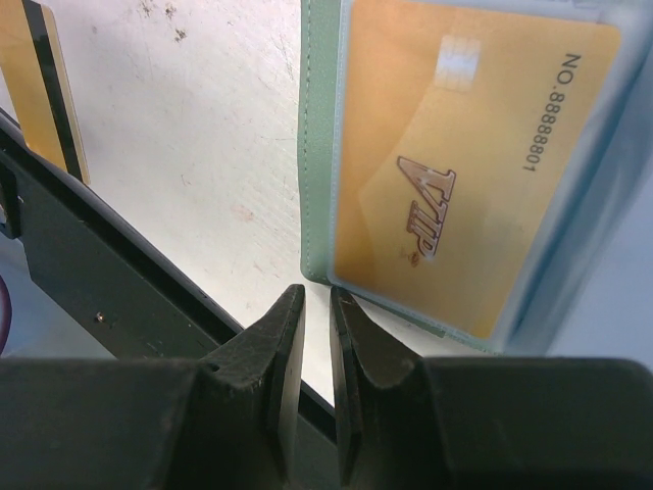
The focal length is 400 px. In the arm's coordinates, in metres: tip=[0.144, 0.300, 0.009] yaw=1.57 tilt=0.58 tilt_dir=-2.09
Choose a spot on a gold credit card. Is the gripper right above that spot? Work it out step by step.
Gold credit card: pixel (470, 101)
Going straight down, the gripper lands at: (321, 288)
Error right in the picture ~ 0.041 m
Error up in the picture ~ 0.075 m
Picture right, in the arm's axes = (cos(yaw), sin(yaw)) = (cos(1.57), sin(1.57)) = (0.001, 1.000)
Picture up, in the arm's axes = (-sin(yaw), cos(yaw)) = (-1.000, 0.001)
Move = error right * picture right + error up * picture up = 0.041 * (0.001, 1.000) + 0.075 * (-1.000, 0.001) = (-0.075, 0.041) m
Goal = tip + move = (0.144, 0.300) + (-0.075, 0.041) = (0.069, 0.341) m
Distance to move = sqrt((-0.075)**2 + 0.041**2) = 0.085 m
Lined up (within 0.02 m)? 0.085 >= 0.02, so no
